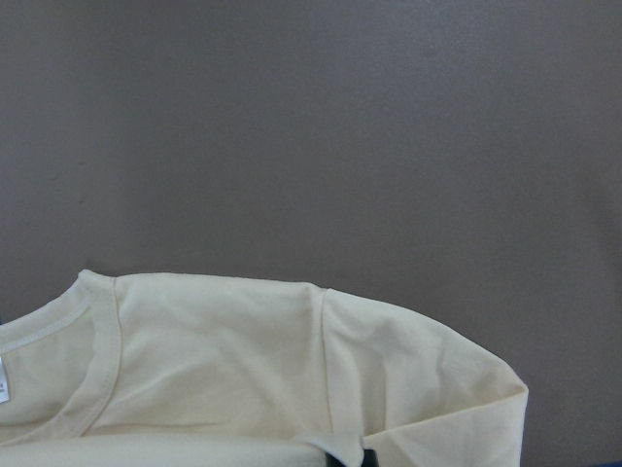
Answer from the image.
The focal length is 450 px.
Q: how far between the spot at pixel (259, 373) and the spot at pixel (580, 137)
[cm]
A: 18.7 cm
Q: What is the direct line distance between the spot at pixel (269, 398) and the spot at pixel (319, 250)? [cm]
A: 7.7 cm
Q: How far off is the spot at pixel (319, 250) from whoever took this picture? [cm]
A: 22.4 cm
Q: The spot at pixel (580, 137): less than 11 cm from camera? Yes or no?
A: no
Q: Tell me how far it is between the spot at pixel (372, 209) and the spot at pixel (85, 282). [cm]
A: 16.1 cm
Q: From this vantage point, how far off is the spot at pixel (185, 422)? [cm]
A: 23.2 cm
